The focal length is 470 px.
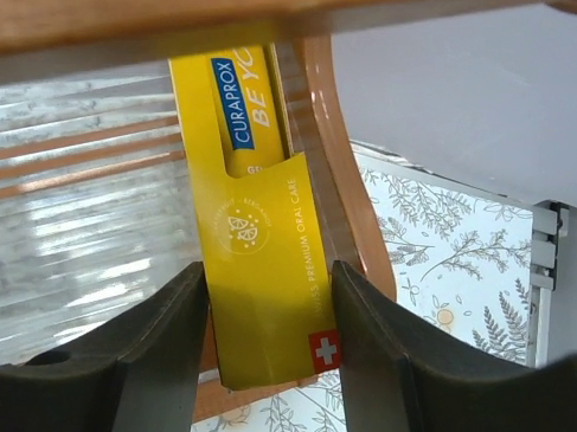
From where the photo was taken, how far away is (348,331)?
11.6 centimetres

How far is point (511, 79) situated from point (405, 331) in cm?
21.1

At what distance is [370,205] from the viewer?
0.163 meters

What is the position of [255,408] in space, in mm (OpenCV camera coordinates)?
(-22, 127, 305)

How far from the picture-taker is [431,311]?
13.75 inches

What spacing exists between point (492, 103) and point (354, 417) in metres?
0.228

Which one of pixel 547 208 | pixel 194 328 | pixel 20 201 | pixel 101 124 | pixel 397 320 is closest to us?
pixel 397 320

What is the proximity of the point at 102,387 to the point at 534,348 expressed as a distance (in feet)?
1.272

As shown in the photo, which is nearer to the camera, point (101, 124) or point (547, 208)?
point (101, 124)

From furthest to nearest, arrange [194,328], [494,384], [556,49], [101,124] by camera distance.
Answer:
[101,124] → [556,49] → [194,328] → [494,384]

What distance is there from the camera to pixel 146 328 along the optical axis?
0.295ft

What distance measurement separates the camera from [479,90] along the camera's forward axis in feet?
0.877

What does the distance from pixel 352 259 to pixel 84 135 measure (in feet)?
0.774

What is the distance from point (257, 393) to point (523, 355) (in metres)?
0.211

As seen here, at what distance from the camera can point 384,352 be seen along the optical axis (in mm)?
81

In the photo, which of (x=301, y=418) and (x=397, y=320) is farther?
(x=301, y=418)

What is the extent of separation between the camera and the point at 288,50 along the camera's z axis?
0.514ft

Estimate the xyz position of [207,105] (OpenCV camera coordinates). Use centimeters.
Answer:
(-2.3, -3.2, 13.3)

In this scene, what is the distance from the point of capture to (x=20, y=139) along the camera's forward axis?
305 millimetres

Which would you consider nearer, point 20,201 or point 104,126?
point 20,201

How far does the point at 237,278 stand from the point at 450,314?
0.890 feet

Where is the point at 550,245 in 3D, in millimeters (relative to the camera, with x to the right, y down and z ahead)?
(225, 25, 404)

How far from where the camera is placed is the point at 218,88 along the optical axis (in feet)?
0.447
